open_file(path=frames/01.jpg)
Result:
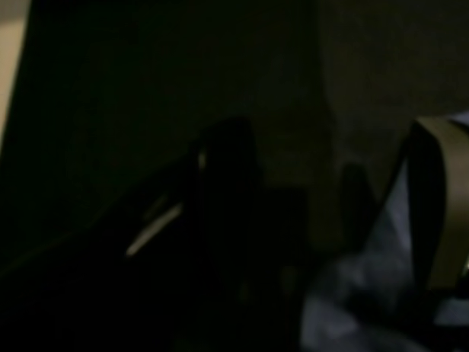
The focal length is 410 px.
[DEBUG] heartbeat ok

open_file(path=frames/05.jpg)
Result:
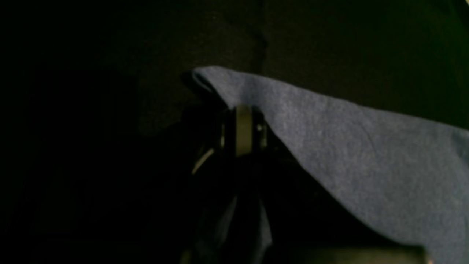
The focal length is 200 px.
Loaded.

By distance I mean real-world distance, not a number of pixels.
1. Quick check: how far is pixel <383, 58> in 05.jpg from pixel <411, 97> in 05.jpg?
~4.2 cm
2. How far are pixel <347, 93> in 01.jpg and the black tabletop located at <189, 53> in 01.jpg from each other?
~11.6 cm
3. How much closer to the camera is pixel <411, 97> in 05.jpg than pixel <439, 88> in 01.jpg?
3.6 cm
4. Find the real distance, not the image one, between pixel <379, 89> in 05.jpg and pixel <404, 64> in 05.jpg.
~4.4 cm
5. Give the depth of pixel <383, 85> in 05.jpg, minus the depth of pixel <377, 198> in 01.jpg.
-3.6 cm
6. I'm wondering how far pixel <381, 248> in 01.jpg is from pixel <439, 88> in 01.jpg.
~9.4 cm
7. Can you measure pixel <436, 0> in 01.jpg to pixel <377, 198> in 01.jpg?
~13.1 cm
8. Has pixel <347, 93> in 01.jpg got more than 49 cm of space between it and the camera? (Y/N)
N
